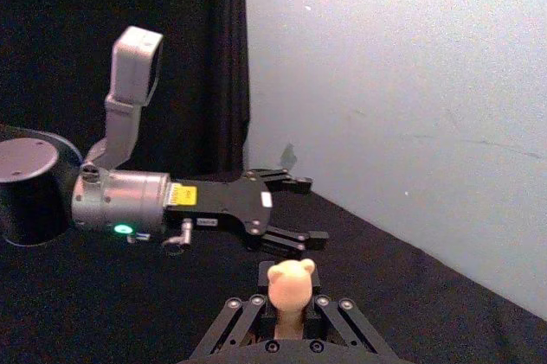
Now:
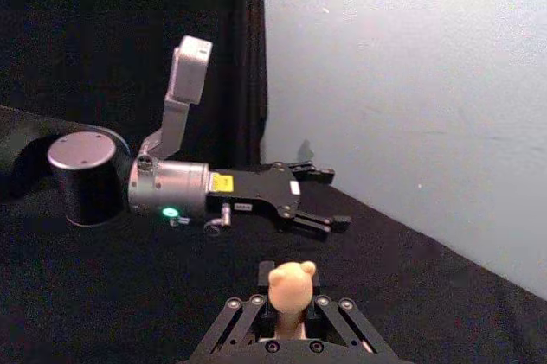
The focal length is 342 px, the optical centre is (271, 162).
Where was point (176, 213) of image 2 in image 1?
[130, 230]
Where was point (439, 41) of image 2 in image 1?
[425, 39]
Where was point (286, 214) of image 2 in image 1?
[255, 231]
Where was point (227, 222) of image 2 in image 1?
[186, 240]
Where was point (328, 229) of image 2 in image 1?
[302, 247]
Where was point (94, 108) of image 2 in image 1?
[65, 111]
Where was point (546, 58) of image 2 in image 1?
[540, 56]
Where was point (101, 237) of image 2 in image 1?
[59, 253]
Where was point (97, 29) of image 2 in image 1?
[66, 28]
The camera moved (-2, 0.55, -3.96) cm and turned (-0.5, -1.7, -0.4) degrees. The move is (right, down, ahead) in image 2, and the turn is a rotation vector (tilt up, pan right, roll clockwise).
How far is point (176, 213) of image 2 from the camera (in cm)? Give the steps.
Match in image 1: (130, 230)
Lens distortion: small
Without the rotation = (130, 230) rotated by (0.5, 1.7, 0.4) degrees = (142, 225)
Shift in x = 142 - 176 = -34 px
Pixels from centre = 142 - 271 = -129 px
Depth = (focal length * move right - pixels from centre * move ahead) / shift = (342 * (-2) - (-129) * (-3.96)) / (-34) = (-684 - 510.84) / (-34) = -1194.84 / (-34) = 35.1 cm
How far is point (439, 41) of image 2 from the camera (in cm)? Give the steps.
Match in image 1: (425, 39)
Lens distortion: small
Without the rotation = (425, 39) rotated by (0.5, 1.7, 0.4) degrees = (439, 35)
Shift in y = 35 - 41 = -6 px, too small to triangulate
Estimated depth ≈ 50.2 cm
